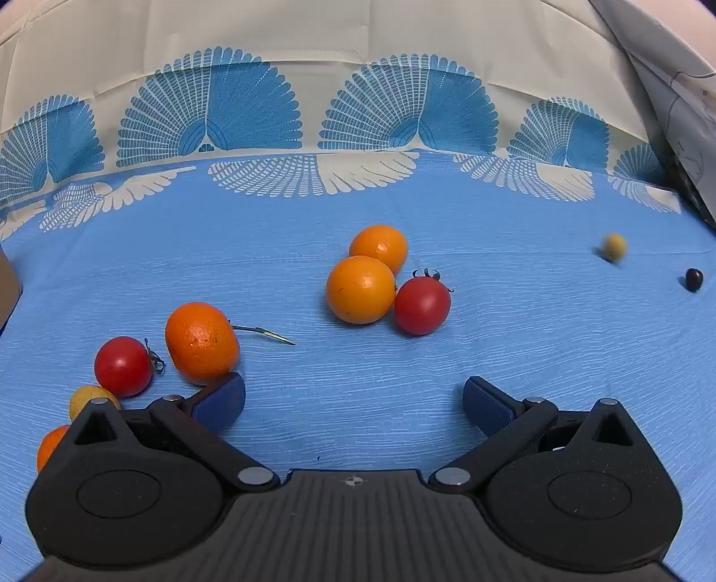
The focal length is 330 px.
> Please compute the straight-line distance between the point at column 497, row 109 and the point at column 459, row 378.
A) 75.0 centimeters
B) 45.9 centimeters
B) 45.9 centimeters
> Please compute the straight-line distance between the point at column 382, row 412 and the point at column 628, row 297.
A) 71.2 centimeters
B) 39.7 centimeters
C) 22.2 centimeters
C) 22.2 centimeters
> Please compute the straight-line distance between the point at column 360, row 143 and the point at column 114, row 427.
A) 155.2 centimeters
B) 83.4 centimeters
C) 44.9 centimeters
C) 44.9 centimeters
